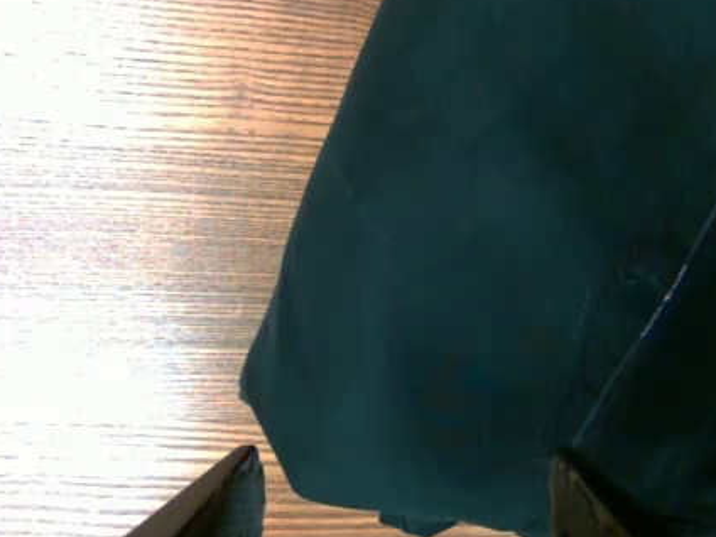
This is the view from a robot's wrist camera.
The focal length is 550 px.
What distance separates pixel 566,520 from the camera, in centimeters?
8.1 cm.
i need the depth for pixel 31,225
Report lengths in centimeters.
21.6 cm.
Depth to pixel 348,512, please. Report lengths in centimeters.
27.3 cm.
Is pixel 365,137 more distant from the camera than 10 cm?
Yes.
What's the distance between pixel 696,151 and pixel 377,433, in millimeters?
172 mm.
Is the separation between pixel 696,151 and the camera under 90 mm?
No.
